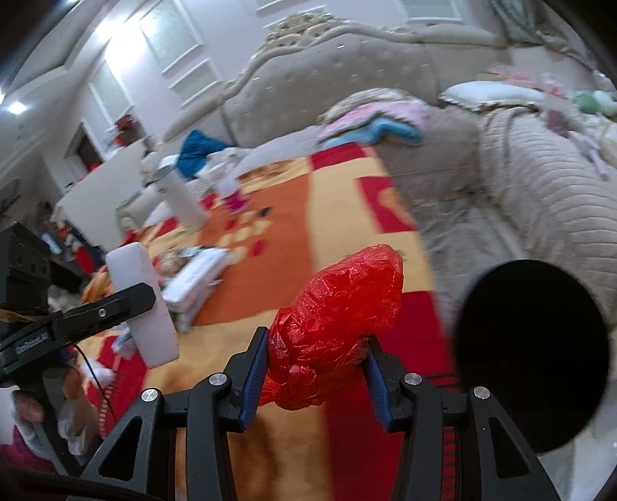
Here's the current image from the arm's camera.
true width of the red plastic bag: 4.0 cm
